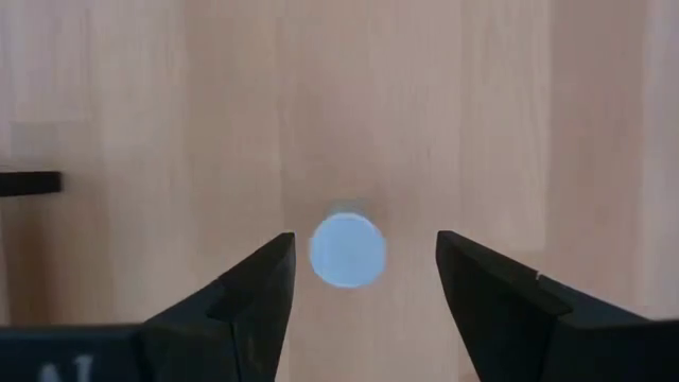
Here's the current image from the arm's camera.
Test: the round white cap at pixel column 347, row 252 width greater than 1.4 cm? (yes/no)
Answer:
yes
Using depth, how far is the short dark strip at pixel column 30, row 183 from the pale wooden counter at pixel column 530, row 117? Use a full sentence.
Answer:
Measured point to point, the short dark strip at pixel column 30, row 183 and the pale wooden counter at pixel column 530, row 117 are 25.1 cm apart.
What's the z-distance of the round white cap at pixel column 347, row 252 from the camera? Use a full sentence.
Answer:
The z-distance from the camera to the round white cap at pixel column 347, row 252 is 12.0 cm.
